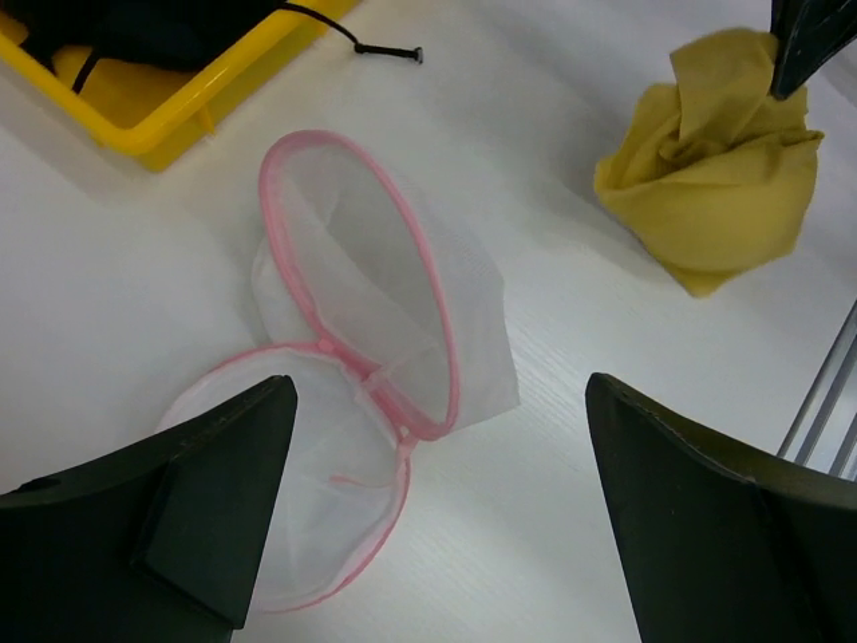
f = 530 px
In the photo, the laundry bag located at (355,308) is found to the left of the gripper.
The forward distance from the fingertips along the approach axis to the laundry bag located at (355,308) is 14.5 cm.
